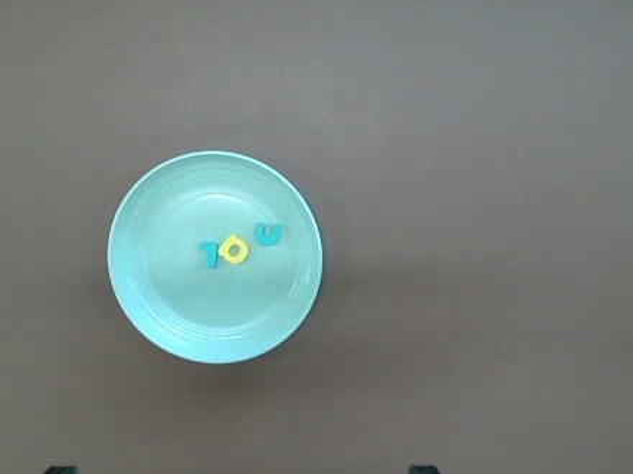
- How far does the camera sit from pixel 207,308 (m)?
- I'd say 0.532 m.
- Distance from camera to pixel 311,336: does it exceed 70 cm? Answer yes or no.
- no
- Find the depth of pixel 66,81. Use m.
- 0.508 m from the camera.
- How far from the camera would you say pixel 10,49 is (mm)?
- The camera is 503 mm from pixel 10,49.
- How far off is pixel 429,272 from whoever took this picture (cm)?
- 54.3 cm, roughly.
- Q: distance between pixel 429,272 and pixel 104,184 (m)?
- I get 0.321 m.
